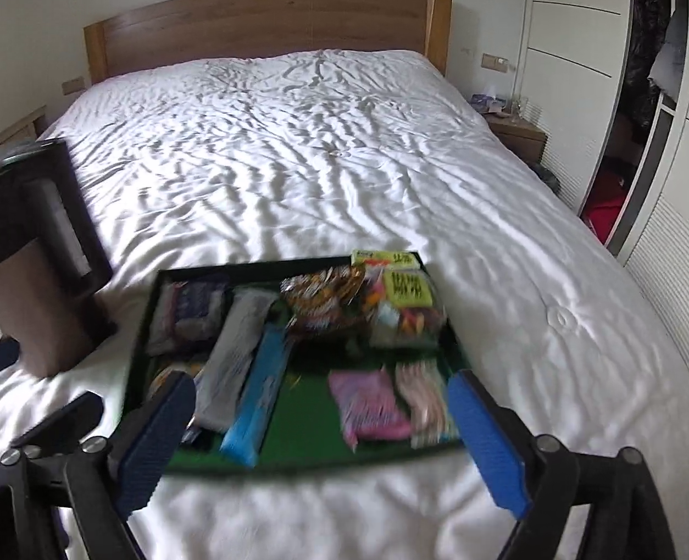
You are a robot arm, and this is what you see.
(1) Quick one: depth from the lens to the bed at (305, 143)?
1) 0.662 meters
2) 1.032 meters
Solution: 1
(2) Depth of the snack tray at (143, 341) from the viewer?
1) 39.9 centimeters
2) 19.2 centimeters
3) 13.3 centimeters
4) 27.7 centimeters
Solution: 4
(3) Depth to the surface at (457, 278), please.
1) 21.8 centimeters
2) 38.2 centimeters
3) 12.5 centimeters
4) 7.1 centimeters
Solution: 2
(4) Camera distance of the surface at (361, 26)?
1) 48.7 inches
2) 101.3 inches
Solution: 1
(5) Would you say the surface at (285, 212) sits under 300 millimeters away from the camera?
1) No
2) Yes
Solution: 1
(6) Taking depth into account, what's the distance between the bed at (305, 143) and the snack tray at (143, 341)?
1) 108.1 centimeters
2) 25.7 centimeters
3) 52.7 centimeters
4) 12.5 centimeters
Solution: 3
